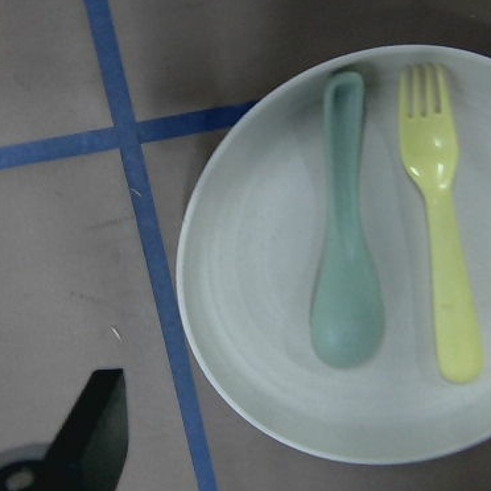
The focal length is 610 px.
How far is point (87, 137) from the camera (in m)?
0.25
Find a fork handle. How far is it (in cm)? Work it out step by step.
Location: (454, 314)
Endpoints: (432, 288), (469, 284)
Apparent size = sqrt((469 - 432)^2 + (288 - 284)^2) = 37 px
Physical size: about 1.5 cm
Distance = focal length * physical size / apparent size = 610 * 1.5 / 37 = 24.7 cm
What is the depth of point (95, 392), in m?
0.13
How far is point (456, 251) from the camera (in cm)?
25.4
